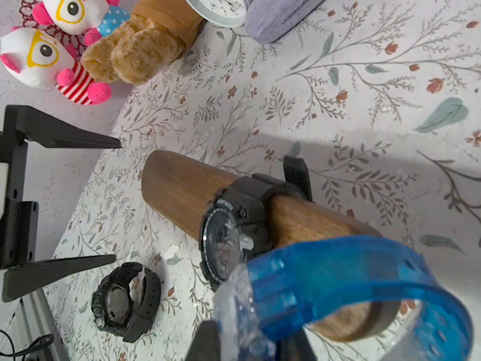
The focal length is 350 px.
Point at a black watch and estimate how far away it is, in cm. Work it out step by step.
Location: (127, 321)
Opposite edges: (98, 287), (155, 312)
Apparent span = sqrt((155 - 98)^2 + (312 - 287)^2) = 62 px
Actual span ≈ 7.1 cm
Distance = focal length * actual span / apparent span = 350 * 7.1 / 62 = 40.1 cm
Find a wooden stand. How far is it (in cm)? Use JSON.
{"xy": [311, 219], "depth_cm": 17.3}
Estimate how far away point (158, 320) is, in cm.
36.8
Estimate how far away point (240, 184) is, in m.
0.20
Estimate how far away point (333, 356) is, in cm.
22.3
